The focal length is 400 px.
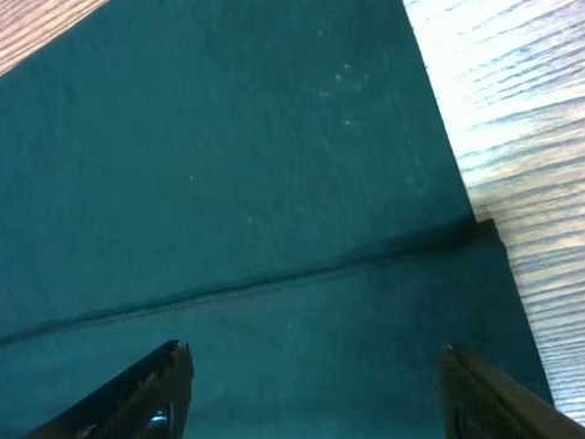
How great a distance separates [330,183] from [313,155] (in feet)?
0.058

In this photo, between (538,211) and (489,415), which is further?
(538,211)

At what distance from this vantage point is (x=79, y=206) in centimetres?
27.1

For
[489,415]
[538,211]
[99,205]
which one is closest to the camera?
[489,415]

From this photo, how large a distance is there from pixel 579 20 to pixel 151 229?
249 mm

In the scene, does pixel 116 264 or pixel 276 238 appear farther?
pixel 116 264

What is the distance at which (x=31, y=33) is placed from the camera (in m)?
0.265

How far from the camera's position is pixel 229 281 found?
0.789ft

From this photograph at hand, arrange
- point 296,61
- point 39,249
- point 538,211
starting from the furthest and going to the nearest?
point 39,249 → point 296,61 → point 538,211

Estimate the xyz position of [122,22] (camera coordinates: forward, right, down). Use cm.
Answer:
(23.9, -10.1, -11.8)

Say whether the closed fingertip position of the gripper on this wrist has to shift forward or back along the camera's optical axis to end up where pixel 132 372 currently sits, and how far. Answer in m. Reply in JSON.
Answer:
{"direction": "back", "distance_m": 0.020}

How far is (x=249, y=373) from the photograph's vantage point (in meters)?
0.245

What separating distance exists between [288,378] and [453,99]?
0.588 feet

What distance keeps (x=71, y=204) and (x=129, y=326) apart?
0.300 ft

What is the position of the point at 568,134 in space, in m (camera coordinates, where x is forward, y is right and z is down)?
(0.170, 0.124, -0.038)

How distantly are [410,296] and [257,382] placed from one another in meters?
0.109

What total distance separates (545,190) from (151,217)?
21.9cm

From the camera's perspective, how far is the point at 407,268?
20.3 cm

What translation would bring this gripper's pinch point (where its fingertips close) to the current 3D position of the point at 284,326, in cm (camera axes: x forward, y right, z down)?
(13.7, -0.9, 2.8)

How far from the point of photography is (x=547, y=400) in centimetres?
18.7

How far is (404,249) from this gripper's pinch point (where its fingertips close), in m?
0.121

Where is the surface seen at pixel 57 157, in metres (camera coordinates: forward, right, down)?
(0.272, -0.157, -0.041)

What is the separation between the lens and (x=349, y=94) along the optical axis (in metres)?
0.200

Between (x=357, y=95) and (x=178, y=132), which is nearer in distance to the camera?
(x=357, y=95)

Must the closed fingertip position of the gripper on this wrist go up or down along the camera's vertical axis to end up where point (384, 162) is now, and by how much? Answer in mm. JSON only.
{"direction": "up", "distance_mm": 63}

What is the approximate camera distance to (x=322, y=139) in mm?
208

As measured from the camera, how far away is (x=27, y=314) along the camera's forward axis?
0.304 m
